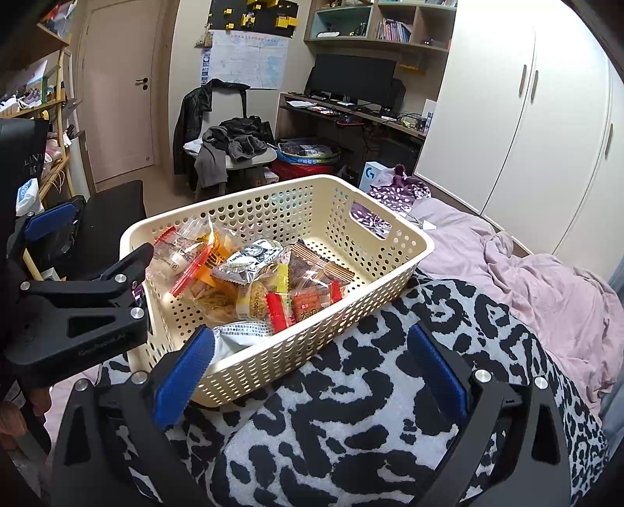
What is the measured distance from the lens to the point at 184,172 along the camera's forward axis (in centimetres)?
149.1

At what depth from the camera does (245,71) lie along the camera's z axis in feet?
4.93

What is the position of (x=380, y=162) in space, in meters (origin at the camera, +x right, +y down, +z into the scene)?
(0.423, -0.583, 1.350)

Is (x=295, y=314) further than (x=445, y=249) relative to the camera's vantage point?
No

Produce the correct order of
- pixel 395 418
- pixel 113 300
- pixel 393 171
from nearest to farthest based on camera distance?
pixel 113 300
pixel 395 418
pixel 393 171

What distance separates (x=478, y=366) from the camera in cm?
18.3

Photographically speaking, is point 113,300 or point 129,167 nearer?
point 113,300

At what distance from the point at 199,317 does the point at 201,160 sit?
4.052 feet

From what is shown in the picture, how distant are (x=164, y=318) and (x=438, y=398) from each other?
272 millimetres

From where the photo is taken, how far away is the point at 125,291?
0.10m

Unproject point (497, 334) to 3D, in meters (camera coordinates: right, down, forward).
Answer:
(0.227, 0.093, 0.216)

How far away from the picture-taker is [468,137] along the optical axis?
2.915ft

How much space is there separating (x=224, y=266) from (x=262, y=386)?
12.1 centimetres

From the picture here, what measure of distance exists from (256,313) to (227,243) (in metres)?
0.08

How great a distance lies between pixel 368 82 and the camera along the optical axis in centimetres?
134.6

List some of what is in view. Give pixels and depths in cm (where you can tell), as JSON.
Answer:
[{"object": "pink quilt", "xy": [546, 293]}, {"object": "black-and-white spotted blanket", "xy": [351, 410], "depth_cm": 14.7}]

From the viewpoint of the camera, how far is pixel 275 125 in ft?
6.69

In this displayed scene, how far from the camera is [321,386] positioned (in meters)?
0.16
